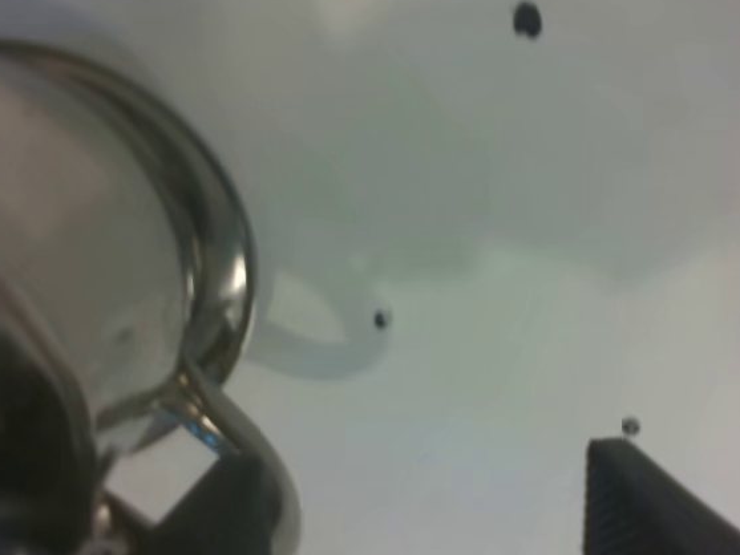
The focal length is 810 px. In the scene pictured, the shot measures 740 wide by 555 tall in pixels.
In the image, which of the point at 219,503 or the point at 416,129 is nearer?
the point at 219,503

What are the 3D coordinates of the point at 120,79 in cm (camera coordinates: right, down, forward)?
(-5.0, -4.0, 16.5)

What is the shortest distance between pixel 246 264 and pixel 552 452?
8.6 centimetres

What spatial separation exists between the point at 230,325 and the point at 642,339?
95mm

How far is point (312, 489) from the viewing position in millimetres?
196

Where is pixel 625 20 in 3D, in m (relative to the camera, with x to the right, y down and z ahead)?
(0.053, -0.053, 0.167)

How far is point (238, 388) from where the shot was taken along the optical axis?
0.187 m

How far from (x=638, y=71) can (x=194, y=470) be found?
13.4cm

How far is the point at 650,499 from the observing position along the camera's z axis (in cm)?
9.6

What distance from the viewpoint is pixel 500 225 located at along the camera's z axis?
0.586 feet

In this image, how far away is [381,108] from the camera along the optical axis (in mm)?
170

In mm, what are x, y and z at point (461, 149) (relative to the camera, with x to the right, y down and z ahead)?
(20, -28, 173)

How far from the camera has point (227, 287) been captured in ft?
0.583

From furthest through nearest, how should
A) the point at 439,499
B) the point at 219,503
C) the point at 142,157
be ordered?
the point at 439,499 > the point at 142,157 > the point at 219,503

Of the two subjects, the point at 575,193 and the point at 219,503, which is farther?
the point at 575,193

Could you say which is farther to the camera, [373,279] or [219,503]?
[373,279]

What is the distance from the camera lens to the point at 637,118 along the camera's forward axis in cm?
17.3

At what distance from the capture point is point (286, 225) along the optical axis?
0.176 metres

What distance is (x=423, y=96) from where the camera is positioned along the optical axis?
17.0 centimetres

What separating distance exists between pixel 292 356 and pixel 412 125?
59 mm

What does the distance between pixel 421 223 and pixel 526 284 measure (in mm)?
28

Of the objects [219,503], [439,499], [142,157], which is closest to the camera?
[219,503]

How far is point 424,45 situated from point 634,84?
1.79 inches
